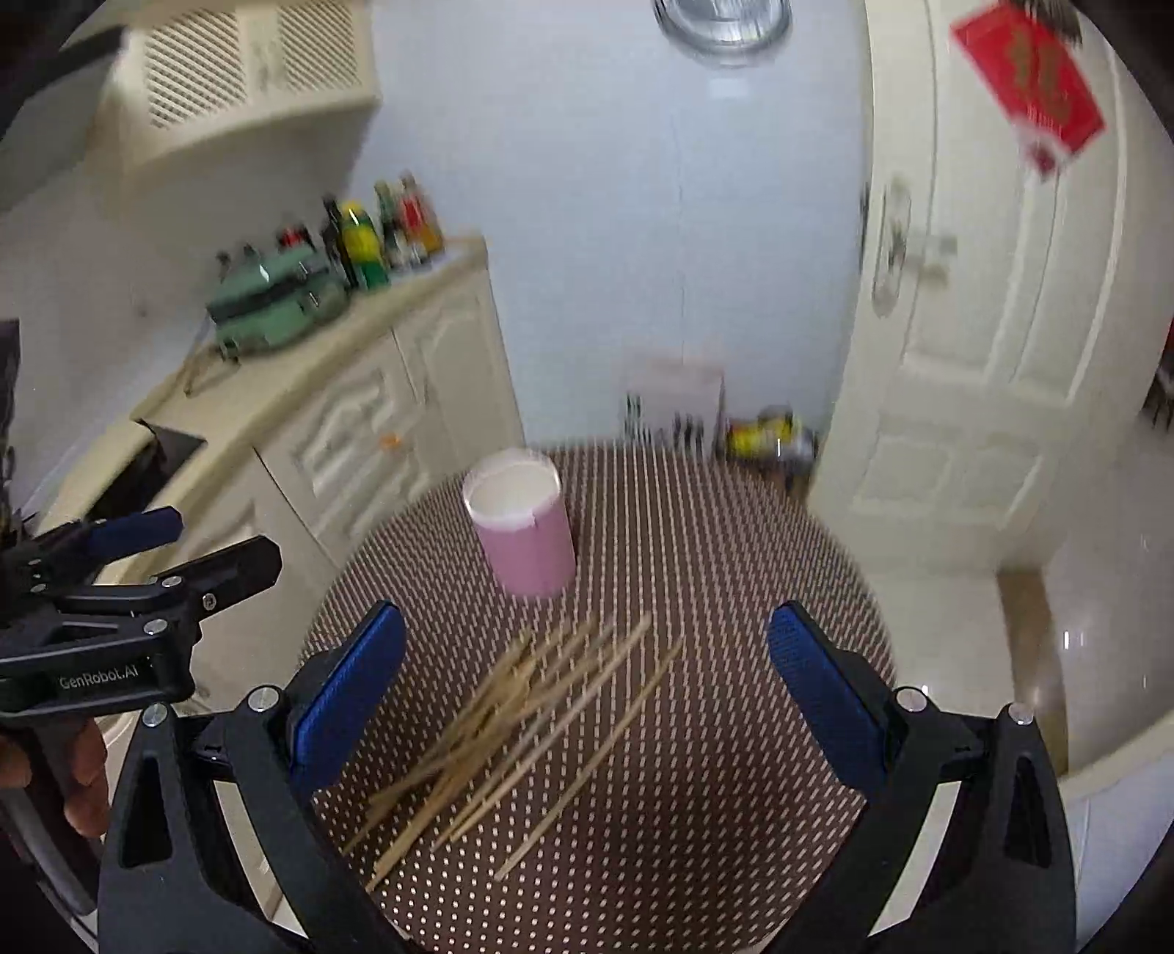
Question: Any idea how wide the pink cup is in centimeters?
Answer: Best guess: 7.2cm.

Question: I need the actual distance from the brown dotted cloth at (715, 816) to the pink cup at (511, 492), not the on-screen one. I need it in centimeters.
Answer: Somewhere around 31.1cm.

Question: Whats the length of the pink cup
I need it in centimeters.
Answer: Looks like 13.6cm.

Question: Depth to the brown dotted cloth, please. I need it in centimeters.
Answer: About 24.4cm from the camera.

